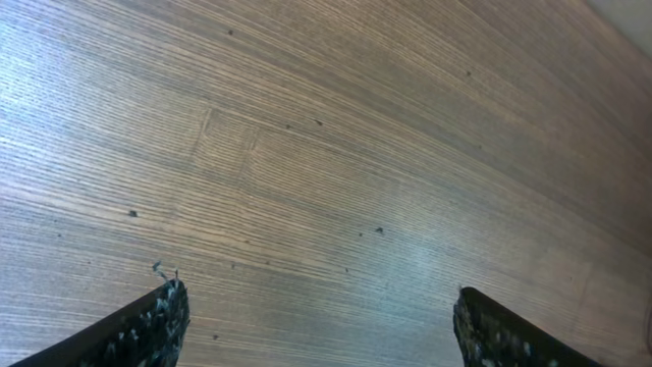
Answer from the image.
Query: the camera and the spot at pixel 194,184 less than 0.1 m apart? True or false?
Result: false
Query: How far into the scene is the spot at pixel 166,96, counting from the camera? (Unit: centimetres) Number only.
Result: 22.7
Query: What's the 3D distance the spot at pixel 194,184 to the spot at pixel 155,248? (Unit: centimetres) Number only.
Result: 5.1
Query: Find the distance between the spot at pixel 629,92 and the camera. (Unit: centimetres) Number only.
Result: 42.7
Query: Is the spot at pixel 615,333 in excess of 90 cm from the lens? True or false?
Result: false
